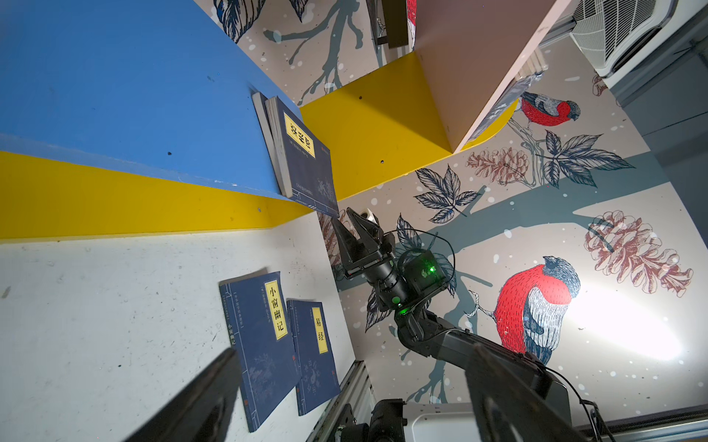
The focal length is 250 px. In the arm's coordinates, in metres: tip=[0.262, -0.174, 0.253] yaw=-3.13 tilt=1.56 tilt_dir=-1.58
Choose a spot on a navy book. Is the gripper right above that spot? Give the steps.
Navy book: pixel (252, 298)
Spot straight below the gripper: below the picture
Gap right in the picture ≈ 0.127 m
Gap up in the picture ≈ 0.240 m
Picture right, in the arm's axes = (cos(yaw), sin(yaw)) = (cos(-3.13), sin(-3.13)) = (-1.000, -0.012)
Picture up, in the arm's axes = (-sin(yaw), cos(yaw)) = (0.012, -1.000)
Move = gap right × picture right + gap up × picture up = 0.127 × (-1.000, -0.012) + 0.240 × (0.012, -1.000) = (-0.124, -0.242) m
Target = tip + move = (0.262, -0.174) + (-0.124, -0.242) = (0.138, -0.416) m
Distance to move = √((-0.124)² + (-0.242)²) = 0.272 m
Lined up (within 0.02 m)? 0.272 ≥ 0.02, so no
